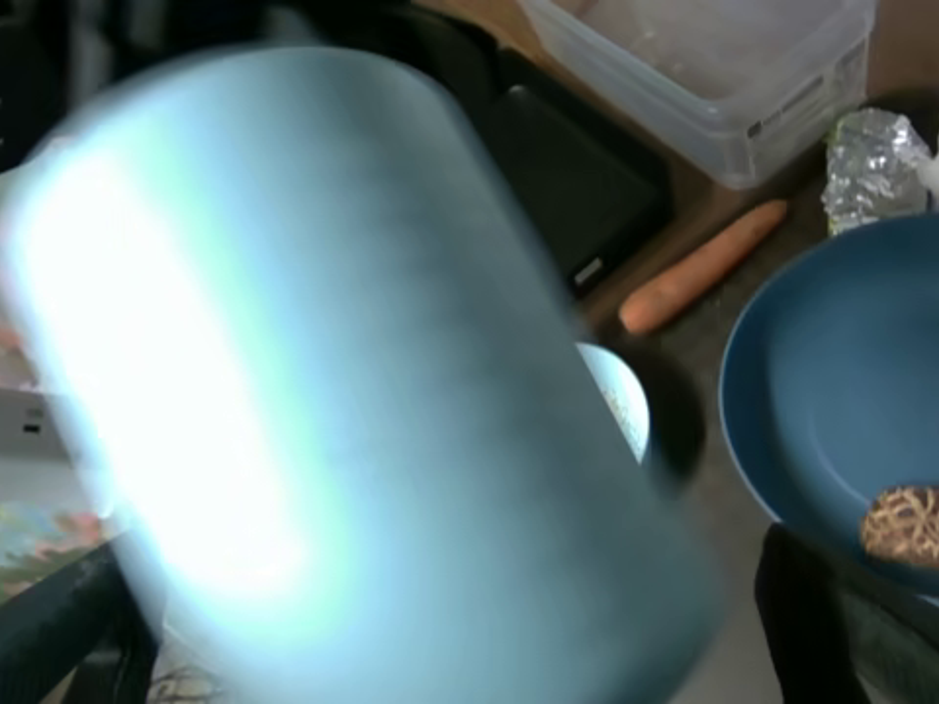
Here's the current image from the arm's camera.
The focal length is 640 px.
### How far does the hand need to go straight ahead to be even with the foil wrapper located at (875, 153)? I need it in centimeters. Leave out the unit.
34

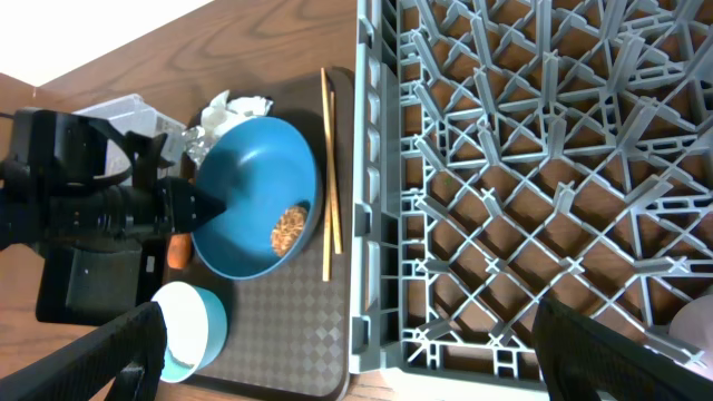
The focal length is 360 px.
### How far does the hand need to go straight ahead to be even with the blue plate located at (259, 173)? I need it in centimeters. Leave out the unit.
39

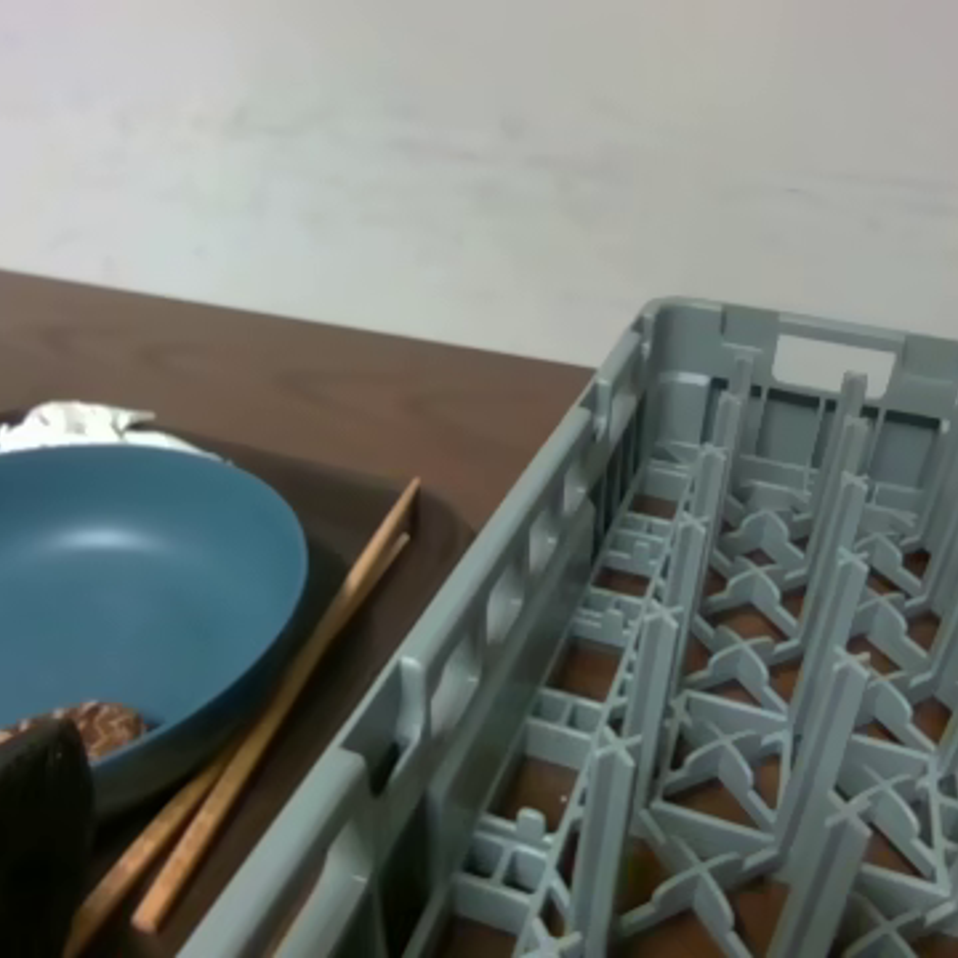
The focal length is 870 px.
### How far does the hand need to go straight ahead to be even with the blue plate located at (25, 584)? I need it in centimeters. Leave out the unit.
24

